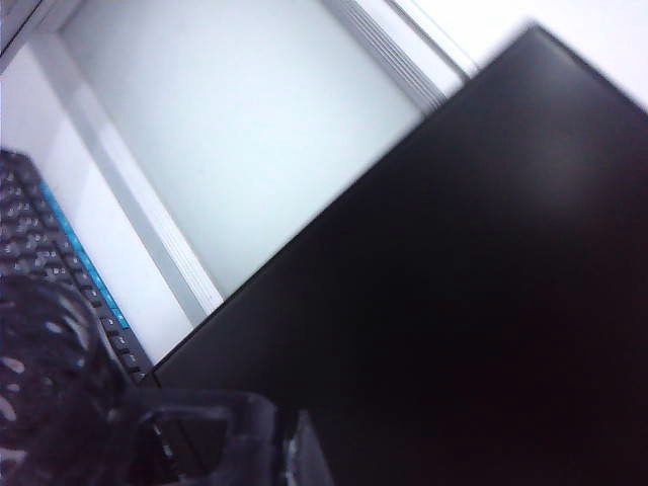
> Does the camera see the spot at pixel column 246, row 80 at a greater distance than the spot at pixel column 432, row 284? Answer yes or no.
yes
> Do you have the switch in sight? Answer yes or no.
no
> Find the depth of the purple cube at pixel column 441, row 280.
purple cube not visible
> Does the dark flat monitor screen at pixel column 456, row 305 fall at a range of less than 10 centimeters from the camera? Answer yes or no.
no
